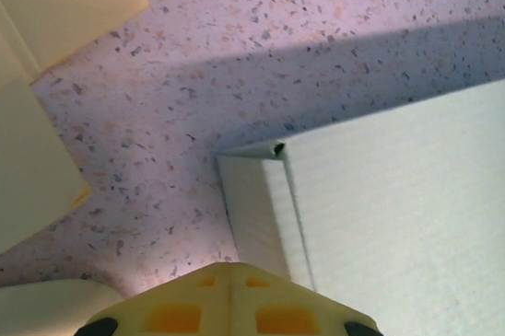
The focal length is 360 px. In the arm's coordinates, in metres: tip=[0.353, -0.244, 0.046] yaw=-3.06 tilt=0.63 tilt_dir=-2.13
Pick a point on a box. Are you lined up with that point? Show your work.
Box: pixel (386, 211)
Going straight down, the gripper lands at: (192, 250)
Error right in the image ≈ 0.045 m
Error up in the image ≈ 0.016 m
Image right, in the arm's axes = (cos(yaw), sin(yaw)) = (cos(-3.06), sin(-3.06)) = (-0.997, -0.082)
Image up, in the arm's axes = (-sin(yaw), cos(yaw)) = (0.082, -0.997)
Move = error right * image right + error up * image up = 0.045 * (-0.997, -0.082) + 0.016 * (0.082, -0.997) = (-0.044, -0.020) m
Goal = tip + move = (0.353, -0.244) + (-0.044, -0.020) = (0.309, -0.264) m
Distance to move = sqrt((-0.044)^2 + (-0.020)^2) = 0.048 m
Lined up (within 0.02 m)? 0.048 >= 0.02, so no
